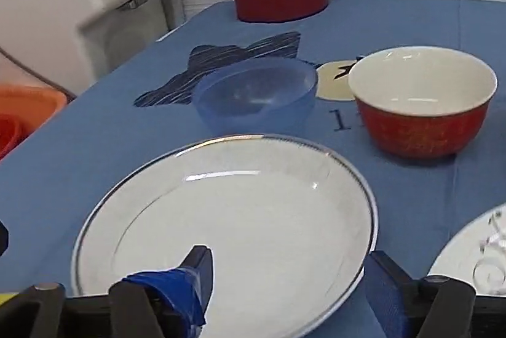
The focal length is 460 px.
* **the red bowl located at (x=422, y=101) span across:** 8.5 centimeters
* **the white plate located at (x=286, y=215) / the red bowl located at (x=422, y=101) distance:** 15.6 centimeters
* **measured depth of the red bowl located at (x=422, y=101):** 35.7 centimeters
